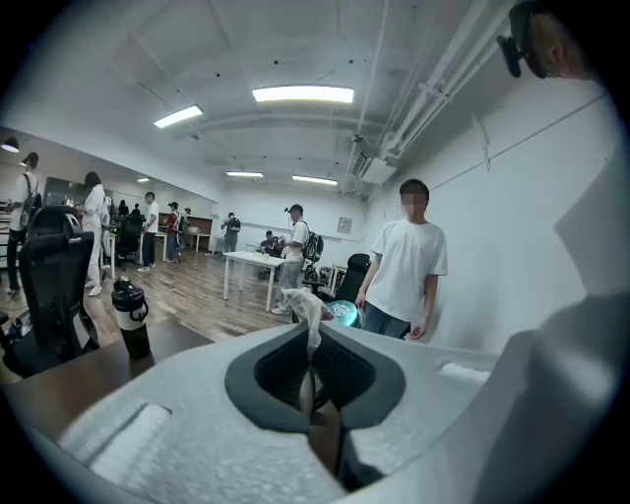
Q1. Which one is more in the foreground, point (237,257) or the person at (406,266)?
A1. person at (406,266)

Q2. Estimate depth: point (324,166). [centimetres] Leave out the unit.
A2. 396.8

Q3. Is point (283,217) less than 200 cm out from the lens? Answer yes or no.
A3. No

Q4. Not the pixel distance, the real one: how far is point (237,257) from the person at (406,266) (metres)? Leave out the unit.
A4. 2.132

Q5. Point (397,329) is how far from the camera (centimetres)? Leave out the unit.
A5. 84.8

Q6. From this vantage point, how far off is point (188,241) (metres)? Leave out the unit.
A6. 4.980

